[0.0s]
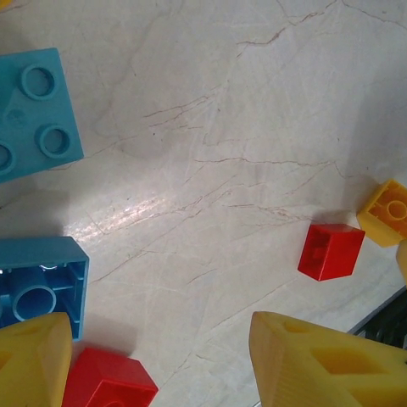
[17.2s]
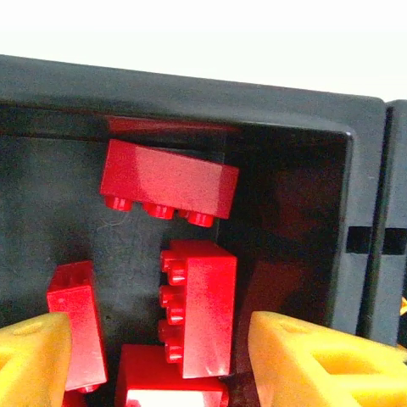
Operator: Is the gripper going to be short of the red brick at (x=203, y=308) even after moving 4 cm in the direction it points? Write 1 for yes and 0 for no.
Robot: 0
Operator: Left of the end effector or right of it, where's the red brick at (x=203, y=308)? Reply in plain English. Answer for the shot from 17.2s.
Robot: To center on the red brick at (x=203, y=308), the arm must translate right.
